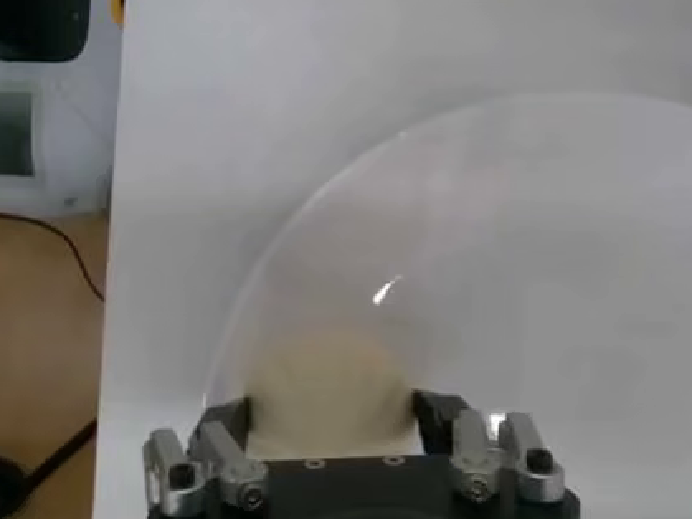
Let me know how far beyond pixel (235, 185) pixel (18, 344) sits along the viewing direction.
How much farther pixel (18, 344) is than pixel (235, 185) from the camera: 28.6 inches.
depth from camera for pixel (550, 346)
The picture puts pixel (550, 346) at a depth of 9.9 inches.
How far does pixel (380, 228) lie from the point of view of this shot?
Pixel (380, 228) sits 9.6 inches from the camera.
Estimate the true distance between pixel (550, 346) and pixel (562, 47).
Taking depth into account, pixel (550, 346) and pixel (562, 47) are 5.5 inches apart.
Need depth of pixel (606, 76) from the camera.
In camera coordinates, pixel (606, 76) has a depth of 10.5 inches.
